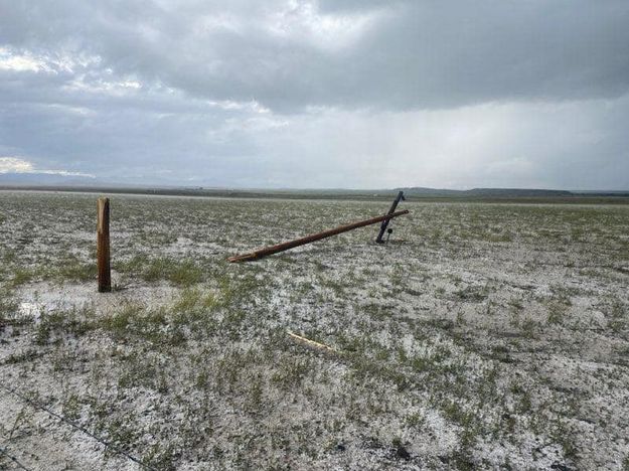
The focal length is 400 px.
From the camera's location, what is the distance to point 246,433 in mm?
4719

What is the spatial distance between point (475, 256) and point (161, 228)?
1799cm

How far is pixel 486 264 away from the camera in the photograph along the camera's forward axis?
16.3 m

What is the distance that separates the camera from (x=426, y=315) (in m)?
9.53

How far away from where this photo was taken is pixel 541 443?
4.81 meters

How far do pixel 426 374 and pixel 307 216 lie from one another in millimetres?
34342

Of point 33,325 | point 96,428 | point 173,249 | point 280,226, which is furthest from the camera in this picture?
point 280,226

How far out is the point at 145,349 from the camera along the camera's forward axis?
672cm

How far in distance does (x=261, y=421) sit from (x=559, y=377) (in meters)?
4.93

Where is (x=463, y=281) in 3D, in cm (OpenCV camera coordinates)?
(487, 150, 1310)

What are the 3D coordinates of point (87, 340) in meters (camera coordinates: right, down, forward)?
(-3.94, 1.82, 6.95)

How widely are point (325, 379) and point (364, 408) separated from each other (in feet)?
2.86

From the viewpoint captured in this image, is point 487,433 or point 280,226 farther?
point 280,226

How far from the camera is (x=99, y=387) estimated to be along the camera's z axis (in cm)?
545

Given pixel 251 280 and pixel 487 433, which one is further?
pixel 251 280

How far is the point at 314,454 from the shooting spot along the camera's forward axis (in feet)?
14.6

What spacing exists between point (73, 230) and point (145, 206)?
28333 mm

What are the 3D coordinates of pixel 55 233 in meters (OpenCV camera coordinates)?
(-12.89, -0.08, 19.97)

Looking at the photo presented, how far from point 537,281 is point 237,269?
1015cm

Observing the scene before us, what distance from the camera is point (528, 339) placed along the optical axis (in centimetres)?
821

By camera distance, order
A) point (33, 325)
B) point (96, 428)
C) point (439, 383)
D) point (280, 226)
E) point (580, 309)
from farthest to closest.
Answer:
1. point (280, 226)
2. point (580, 309)
3. point (33, 325)
4. point (439, 383)
5. point (96, 428)

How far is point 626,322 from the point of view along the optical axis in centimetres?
947

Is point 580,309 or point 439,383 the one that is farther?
point 580,309
